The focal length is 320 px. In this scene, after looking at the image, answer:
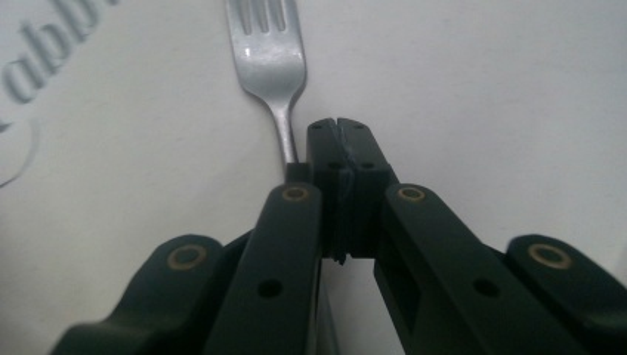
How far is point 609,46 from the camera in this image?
13.0cm

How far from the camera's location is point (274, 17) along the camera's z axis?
11.0cm

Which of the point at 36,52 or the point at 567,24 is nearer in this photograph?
the point at 36,52

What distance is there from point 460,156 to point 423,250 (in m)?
0.068

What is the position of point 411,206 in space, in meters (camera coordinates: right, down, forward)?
(0.023, 0.007, 0.075)

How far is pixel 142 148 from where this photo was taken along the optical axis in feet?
0.342

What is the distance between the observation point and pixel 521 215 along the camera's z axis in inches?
4.76

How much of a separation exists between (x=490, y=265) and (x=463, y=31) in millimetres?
97

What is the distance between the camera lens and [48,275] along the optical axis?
0.322ft

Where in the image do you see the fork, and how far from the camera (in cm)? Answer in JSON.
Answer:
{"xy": [268, 55], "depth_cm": 10.9}

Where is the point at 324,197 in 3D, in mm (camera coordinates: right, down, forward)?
(3, 5, 86)

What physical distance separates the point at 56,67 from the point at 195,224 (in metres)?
0.067

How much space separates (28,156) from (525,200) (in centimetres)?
17.2

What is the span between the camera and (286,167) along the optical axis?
0.103m

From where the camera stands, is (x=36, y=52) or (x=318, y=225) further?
(x=36, y=52)

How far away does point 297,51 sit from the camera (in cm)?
11.0

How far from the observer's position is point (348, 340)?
0.361ft
